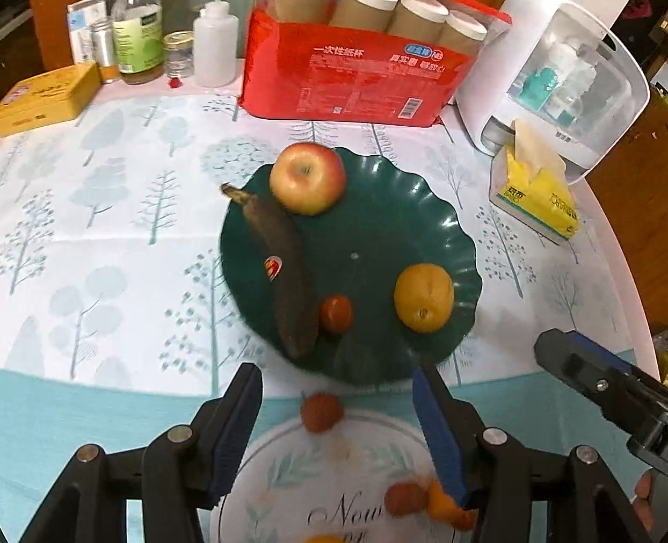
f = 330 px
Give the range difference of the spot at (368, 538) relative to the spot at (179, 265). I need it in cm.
-7.4
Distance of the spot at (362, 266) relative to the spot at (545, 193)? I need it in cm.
27.7
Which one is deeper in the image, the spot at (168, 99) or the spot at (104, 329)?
spot at (168, 99)
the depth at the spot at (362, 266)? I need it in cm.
29.8
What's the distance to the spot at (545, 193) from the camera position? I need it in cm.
36.2
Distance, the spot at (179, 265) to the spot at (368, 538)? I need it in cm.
27.5
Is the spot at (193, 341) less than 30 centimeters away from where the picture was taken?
Yes
